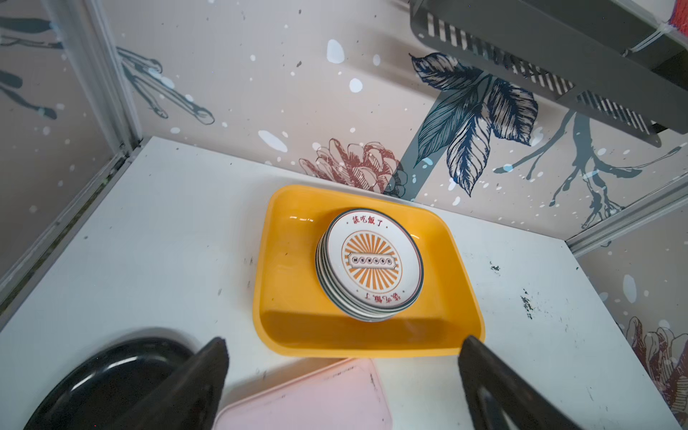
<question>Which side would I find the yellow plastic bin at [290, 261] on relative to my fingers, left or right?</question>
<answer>Horizontally, the yellow plastic bin at [290, 261] is offset from the gripper to the left.</answer>
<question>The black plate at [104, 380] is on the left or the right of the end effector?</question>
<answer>With the gripper as reference, the black plate at [104, 380] sits to the left.</answer>
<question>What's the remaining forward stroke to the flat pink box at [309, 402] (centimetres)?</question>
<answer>Moving straight along its axis, the tool tip reaches the level of the flat pink box at [309, 402] after 10.0 cm.</answer>
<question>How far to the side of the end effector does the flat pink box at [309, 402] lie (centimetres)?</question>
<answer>For the fingers to line up with the flat pink box at [309, 402], the hand should shift 3.8 cm left.</answer>
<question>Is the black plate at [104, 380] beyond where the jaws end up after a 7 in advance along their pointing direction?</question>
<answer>No</answer>
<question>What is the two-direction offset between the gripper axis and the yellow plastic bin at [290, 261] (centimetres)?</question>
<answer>The alignment correction needed for the yellow plastic bin at [290, 261] in the tool frame is 8.4 cm left and 16.9 cm down.</answer>
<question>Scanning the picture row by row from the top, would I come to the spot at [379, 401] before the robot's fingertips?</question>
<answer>No.</answer>
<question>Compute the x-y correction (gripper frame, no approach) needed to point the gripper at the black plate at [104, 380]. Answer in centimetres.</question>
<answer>The sideways and vertical offset from the gripper's axis to the black plate at [104, 380] is 24.9 cm left and 17.6 cm down.</answer>
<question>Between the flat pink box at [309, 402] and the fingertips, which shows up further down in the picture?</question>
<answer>In the picture, the flat pink box at [309, 402] appears further down.</answer>
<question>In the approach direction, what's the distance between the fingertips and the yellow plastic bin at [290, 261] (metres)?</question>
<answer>The forward distance from the fingertips along the gripper's pointing direction to the yellow plastic bin at [290, 261] is 0.271 m.</answer>
